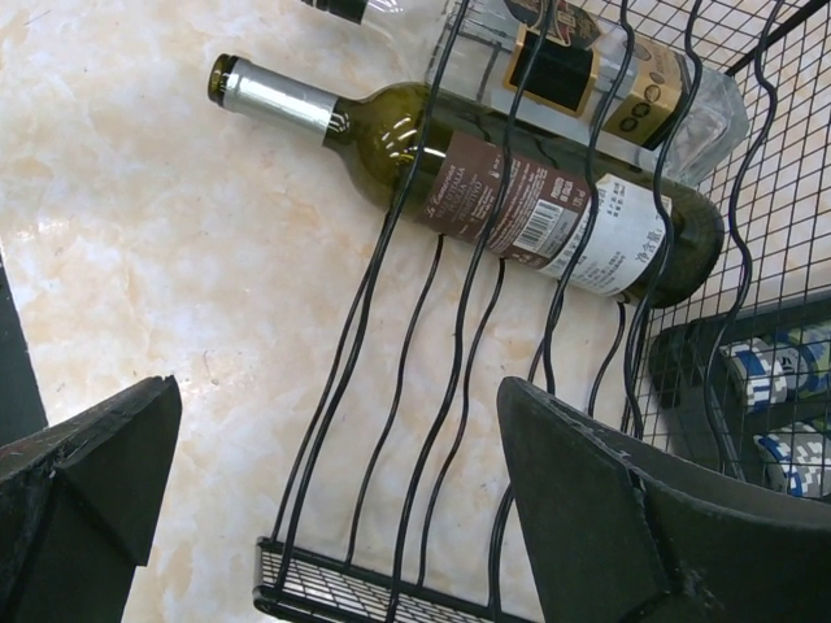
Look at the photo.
The axial distance from the jaws to the brown label @ 640,122 is 0.216 meters.
The axial distance from the jaws to the bottle @ 365,129 is 0.191 meters.
To line the gripper up with the brown label @ 640,122, it needs to move 0.176 meters right.
Measured against the claw, the bottle @ 365,129 lies right.
